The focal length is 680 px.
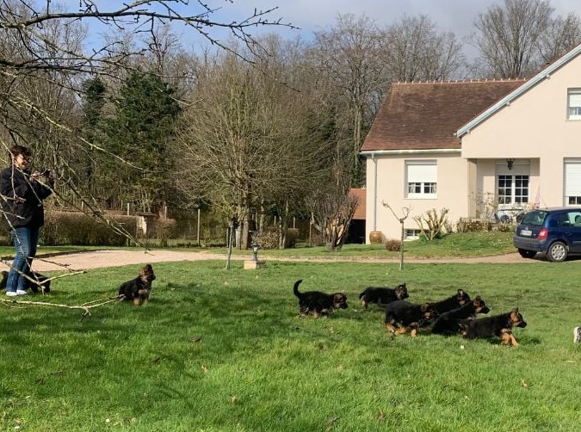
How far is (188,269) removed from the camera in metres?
14.8

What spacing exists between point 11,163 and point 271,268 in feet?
40.1

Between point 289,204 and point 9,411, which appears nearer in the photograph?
point 9,411

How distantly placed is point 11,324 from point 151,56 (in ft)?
10.6

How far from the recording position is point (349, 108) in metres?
46.2

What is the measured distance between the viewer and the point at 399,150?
2939 centimetres

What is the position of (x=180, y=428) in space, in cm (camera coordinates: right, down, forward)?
(-67, 128, 418)

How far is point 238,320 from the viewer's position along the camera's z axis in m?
7.48

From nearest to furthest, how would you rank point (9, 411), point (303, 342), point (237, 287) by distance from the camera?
point (9, 411) → point (303, 342) → point (237, 287)

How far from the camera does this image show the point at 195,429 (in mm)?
4180

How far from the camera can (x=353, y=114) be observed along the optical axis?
46.3 meters

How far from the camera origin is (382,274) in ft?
50.0

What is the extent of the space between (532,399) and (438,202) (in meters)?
24.6

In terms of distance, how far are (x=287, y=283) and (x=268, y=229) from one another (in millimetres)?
22879

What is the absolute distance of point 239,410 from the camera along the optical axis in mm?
4605

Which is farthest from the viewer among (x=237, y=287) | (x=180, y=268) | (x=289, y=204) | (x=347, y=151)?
(x=347, y=151)

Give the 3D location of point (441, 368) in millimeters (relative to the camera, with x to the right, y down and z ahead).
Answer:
(1290, 1304, 5894)

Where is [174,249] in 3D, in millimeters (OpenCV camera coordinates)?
(-4566, 1325, 26682)

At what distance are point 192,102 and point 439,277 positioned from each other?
35.5 ft

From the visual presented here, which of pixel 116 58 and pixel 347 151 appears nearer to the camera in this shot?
pixel 116 58

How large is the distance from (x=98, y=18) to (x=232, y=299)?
18.0 feet

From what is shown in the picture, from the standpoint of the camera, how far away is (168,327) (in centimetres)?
685

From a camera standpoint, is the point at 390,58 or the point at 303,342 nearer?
the point at 303,342
